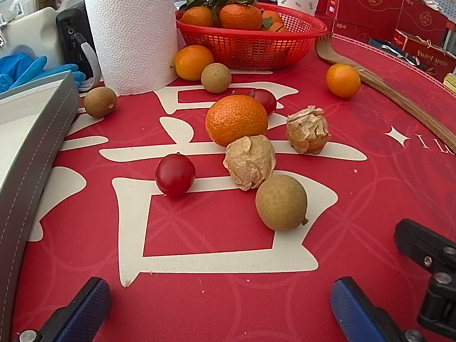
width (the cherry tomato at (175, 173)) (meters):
0.02
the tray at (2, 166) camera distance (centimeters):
16
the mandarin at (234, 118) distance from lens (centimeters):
14
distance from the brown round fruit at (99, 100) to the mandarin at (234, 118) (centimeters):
11
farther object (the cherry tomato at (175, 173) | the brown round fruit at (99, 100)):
brown round fruit
